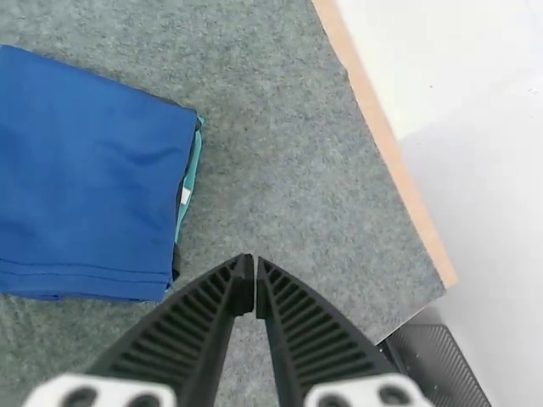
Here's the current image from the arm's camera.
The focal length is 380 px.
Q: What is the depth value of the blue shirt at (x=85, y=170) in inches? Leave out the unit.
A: 10.5
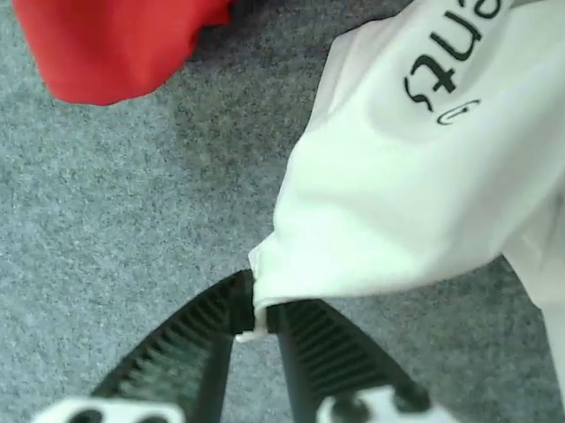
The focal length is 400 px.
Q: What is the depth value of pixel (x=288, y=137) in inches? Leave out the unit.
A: 7.6
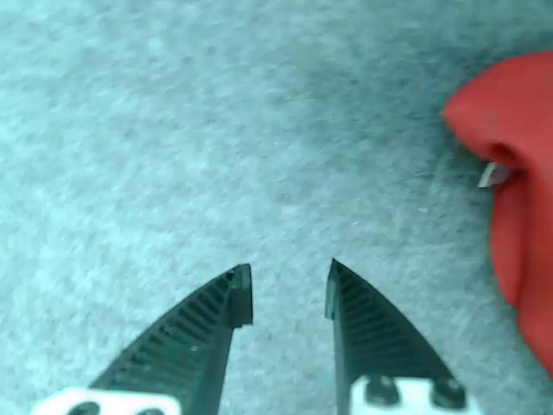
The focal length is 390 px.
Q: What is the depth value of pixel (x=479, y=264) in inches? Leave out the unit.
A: 8.0
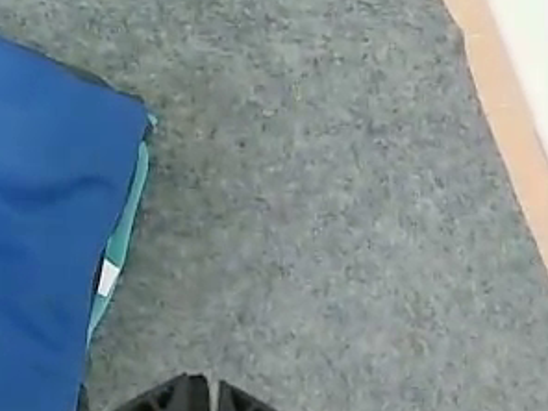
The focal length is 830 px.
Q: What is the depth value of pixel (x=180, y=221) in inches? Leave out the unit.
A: 15.0
